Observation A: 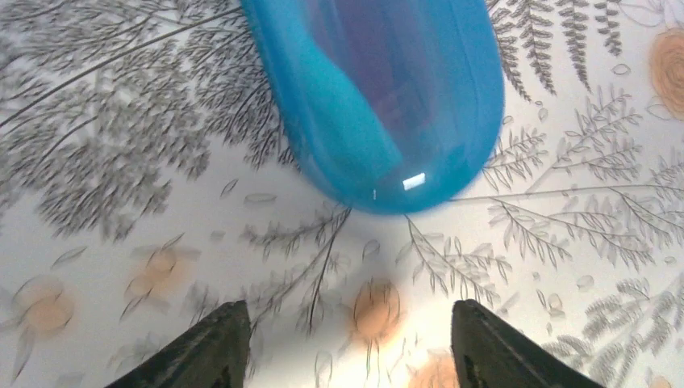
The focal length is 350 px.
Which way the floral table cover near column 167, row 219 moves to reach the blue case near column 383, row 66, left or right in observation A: right.
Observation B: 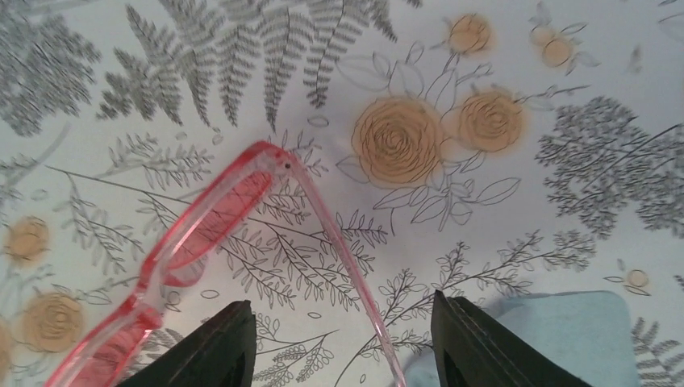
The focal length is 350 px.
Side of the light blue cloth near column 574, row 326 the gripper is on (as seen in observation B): left
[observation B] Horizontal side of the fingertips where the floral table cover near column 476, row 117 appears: right
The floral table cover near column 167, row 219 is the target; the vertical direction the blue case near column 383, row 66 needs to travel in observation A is down.
